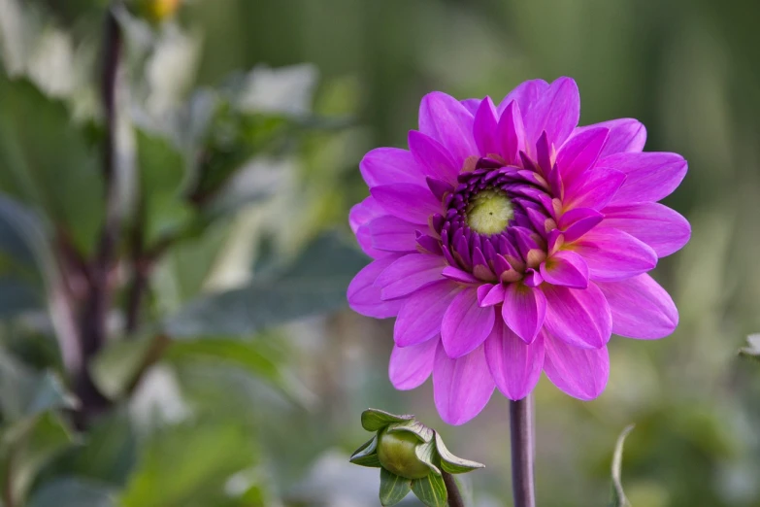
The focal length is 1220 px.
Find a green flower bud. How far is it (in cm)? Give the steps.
Pixel: (401, 455)
Endpoints: (380, 432), (422, 477)
Apparent size = sqrt((422 - 380)**2 + (477 - 432)**2) = 62 px
Physical size ~ 1.7 cm
Distance from the camera = focal length * physical size / apparent size = 1220 * 1.7 / 62 = 33.5 cm
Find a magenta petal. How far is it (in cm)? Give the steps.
Pixel: (650, 225)
Endpoints: (603, 210), (689, 237)
Apparent size = sqrt((689 - 603)**2 + (237 - 210)**2) = 90 px
Physical size ~ 2.7 cm
Distance from the camera = focal length * physical size / apparent size = 1220 * 2.7 / 90 = 36.6 cm
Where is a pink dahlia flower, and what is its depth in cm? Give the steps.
Pixel: (514, 244)
Endpoints: (395, 331), (675, 153)
Apparent size = sqrt((675 - 395)**2 + (331 - 153)**2) = 332 px
Physical size ~ 9.8 cm
Distance from the camera = focal length * physical size / apparent size = 1220 * 9.8 / 332 = 36.0 cm
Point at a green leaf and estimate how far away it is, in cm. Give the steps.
Pixel: (275, 295)
Endpoints: (170, 334), (364, 260)
Apparent size = sqrt((364 - 170)**2 + (334 - 260)**2) = 208 px
Physical size ~ 9.1 cm
Distance from the camera = focal length * physical size / apparent size = 1220 * 9.1 / 208 = 53.4 cm
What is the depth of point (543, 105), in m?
0.366
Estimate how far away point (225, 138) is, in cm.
56.8
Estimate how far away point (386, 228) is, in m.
0.375
